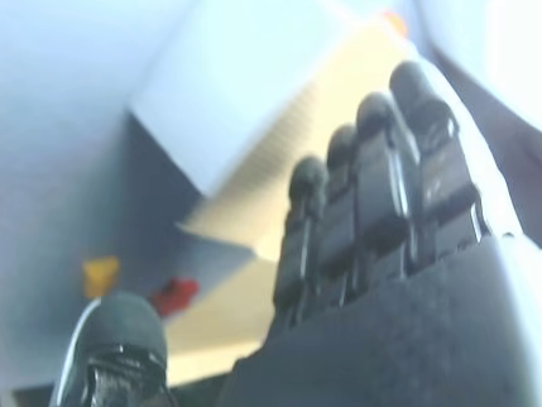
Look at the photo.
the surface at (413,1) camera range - 44.4 cm
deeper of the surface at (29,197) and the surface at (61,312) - the surface at (61,312)
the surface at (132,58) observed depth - 31.4 cm
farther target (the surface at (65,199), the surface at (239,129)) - the surface at (65,199)
